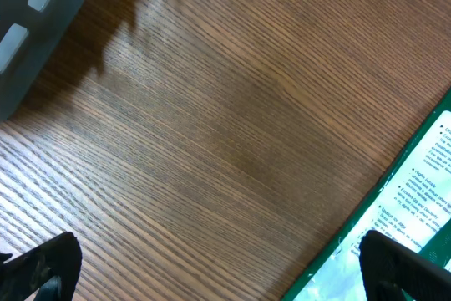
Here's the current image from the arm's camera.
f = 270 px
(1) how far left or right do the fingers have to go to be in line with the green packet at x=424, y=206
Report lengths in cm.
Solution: Approximately 13.8 cm to the right.
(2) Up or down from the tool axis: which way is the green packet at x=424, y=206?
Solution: It's down.
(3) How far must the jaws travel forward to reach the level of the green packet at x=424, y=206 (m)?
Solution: Looks like 0.077 m.
